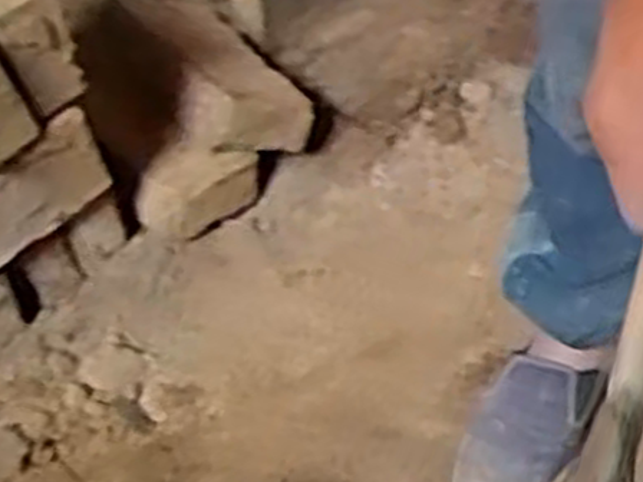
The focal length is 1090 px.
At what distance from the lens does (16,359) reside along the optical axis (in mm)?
1059

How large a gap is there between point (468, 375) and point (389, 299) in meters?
0.127

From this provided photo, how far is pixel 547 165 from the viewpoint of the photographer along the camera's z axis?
32.71 inches

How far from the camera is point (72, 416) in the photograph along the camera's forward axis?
39.64 inches

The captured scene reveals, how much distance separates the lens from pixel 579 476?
90.2cm

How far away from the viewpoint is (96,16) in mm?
1206

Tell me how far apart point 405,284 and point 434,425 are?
169 millimetres

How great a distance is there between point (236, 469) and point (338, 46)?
53.3 centimetres

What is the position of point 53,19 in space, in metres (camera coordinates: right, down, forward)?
(-0.200, -0.168, 0.871)

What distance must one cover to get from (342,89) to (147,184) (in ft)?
0.877

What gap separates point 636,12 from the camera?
0.393m

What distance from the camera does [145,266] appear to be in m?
1.103

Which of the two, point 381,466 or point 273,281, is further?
point 273,281

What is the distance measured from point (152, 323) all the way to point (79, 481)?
173 millimetres

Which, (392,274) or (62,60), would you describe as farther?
(392,274)

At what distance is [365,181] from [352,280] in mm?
121

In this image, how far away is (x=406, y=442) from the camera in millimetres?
994

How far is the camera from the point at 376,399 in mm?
1036

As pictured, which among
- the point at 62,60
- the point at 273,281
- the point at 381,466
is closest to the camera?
the point at 62,60

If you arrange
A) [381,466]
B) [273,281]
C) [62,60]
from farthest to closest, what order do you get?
1. [273,281]
2. [381,466]
3. [62,60]

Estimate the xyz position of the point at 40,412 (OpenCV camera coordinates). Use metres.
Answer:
(-0.247, 0.155, 1.003)

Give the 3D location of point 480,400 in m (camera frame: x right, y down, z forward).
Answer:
(0.150, 0.151, 1.009)
